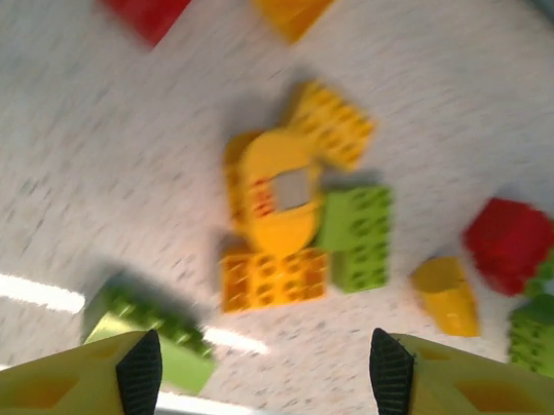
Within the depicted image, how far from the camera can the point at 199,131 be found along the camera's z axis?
8.10 inches

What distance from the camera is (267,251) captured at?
0.200m

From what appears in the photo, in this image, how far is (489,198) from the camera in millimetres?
306

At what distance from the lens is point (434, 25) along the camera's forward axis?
256 mm

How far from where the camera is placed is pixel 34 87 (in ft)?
0.562

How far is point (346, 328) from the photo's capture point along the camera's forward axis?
0.271 m

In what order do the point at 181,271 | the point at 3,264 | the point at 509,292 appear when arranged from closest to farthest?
the point at 3,264 → the point at 181,271 → the point at 509,292

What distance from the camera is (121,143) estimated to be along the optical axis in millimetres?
191

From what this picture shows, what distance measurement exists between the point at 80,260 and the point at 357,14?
0.202 meters

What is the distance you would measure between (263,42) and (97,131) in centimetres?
9.7

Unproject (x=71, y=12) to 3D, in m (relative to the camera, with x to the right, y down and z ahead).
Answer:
(-0.091, -0.087, 0.172)

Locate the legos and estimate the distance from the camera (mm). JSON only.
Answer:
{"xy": [277, 278], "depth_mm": 218}

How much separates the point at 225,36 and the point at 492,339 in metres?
0.317

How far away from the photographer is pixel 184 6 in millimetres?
186

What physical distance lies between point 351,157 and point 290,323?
108mm

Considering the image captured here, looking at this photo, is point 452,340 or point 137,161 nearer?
point 137,161

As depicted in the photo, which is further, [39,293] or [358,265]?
[358,265]

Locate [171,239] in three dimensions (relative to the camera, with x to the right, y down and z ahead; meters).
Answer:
(-0.056, 0.017, 0.210)
